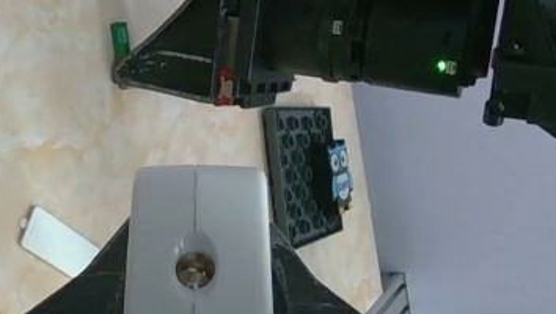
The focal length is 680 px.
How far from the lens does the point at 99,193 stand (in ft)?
1.326

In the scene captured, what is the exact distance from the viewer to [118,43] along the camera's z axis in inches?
16.98

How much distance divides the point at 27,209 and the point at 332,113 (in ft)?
1.472

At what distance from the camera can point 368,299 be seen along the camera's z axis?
79.1 cm

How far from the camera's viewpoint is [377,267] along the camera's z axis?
32.61 inches

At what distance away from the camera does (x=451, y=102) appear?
32.42 inches

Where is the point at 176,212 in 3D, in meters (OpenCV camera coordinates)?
(-0.015, 0.008, 0.095)

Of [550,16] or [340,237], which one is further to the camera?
[340,237]

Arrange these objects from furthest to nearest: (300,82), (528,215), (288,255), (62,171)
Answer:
(528,215) → (300,82) → (62,171) → (288,255)

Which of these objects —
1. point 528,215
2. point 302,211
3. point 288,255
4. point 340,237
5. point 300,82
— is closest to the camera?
point 288,255

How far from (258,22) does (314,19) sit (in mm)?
30

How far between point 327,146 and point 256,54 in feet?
0.972

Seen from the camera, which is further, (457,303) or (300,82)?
(457,303)

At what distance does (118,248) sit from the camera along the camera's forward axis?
0.391 feet

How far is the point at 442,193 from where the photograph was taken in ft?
2.794

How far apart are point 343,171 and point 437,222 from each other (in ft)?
0.765

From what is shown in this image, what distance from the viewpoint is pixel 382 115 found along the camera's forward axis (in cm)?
86.0

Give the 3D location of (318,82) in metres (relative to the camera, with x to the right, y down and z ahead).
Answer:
(0.040, -0.078, 0.722)

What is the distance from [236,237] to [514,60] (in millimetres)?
263

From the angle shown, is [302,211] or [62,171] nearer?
[62,171]

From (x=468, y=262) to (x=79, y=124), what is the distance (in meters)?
0.596

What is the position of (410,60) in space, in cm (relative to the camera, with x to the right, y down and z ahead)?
(6.5, -4.8, 34.9)

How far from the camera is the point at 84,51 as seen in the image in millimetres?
404
